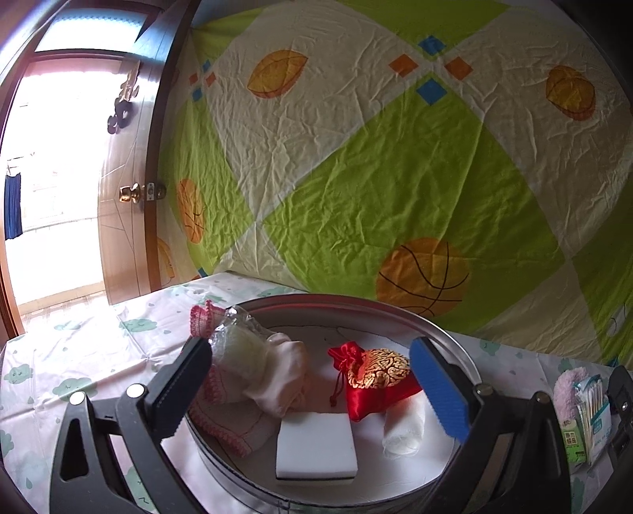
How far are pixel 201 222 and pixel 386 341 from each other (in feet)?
1.64

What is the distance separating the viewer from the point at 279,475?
11.2 centimetres

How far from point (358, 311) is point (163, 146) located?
0.73m

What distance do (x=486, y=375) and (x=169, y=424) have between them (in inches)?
13.84

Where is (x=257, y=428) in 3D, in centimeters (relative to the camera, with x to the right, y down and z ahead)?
(-4.1, 12.4, 15.8)

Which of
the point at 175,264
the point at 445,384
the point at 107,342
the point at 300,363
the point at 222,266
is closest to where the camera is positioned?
the point at 445,384

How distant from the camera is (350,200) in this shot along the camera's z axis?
14.27 inches

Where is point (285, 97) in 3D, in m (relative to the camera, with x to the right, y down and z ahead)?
(-0.046, -0.324, 0.368)

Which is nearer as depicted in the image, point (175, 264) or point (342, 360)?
point (342, 360)

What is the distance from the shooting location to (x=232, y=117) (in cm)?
43.5

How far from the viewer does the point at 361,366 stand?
0.20 metres

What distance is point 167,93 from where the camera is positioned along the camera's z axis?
1.687 feet

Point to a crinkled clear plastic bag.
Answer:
[241,348]

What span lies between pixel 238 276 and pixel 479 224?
50.8 centimetres

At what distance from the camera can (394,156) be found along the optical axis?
1.017 ft

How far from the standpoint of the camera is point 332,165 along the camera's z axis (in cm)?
36.2

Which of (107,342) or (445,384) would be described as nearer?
(445,384)

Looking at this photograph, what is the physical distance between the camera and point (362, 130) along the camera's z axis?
1.056 ft
